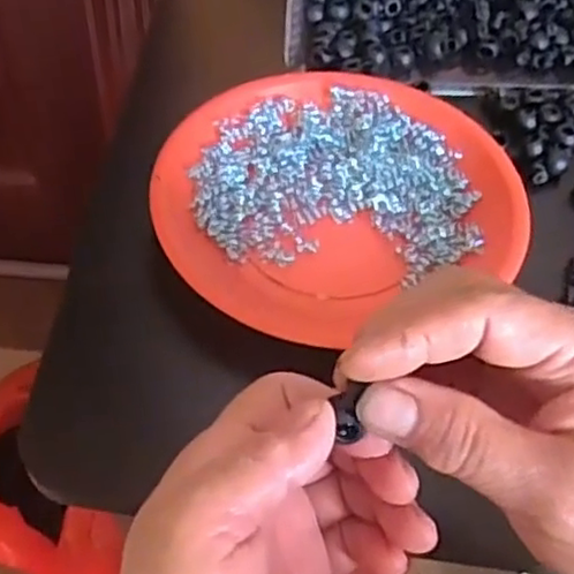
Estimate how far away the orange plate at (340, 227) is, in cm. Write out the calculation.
Opposite edges: (149, 210), (531, 212)
Physical size ≈ 21.3 cm
Size in pixels = √((531 - 149)² + (212 - 210)²) = 382 px
Focal length ≈ 760 px
Distance from the camera = focal length × physical size / size in pixels = 760 × 21.3 / 382 = 42.4 cm
